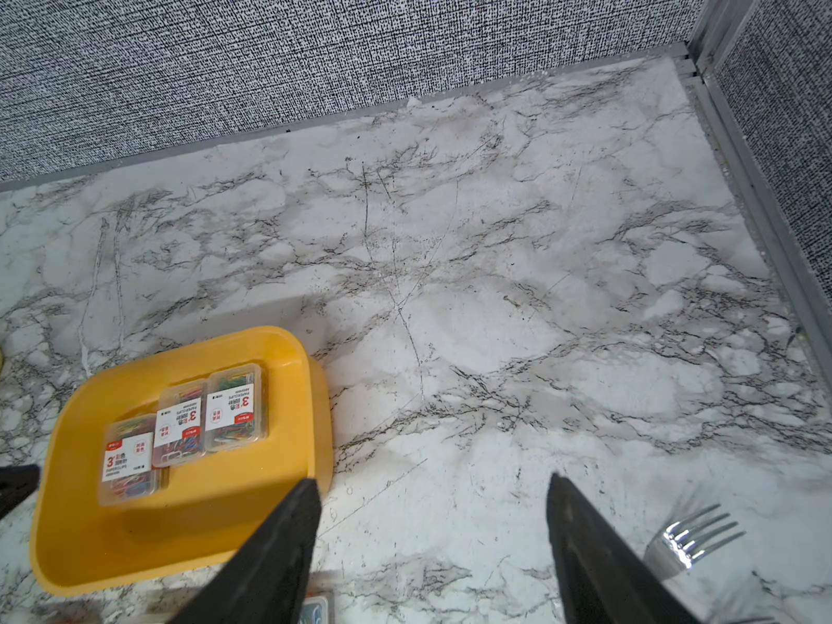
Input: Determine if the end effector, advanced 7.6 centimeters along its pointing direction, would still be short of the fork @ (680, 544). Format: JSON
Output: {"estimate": true}
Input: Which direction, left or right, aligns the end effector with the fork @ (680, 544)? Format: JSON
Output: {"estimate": "right"}
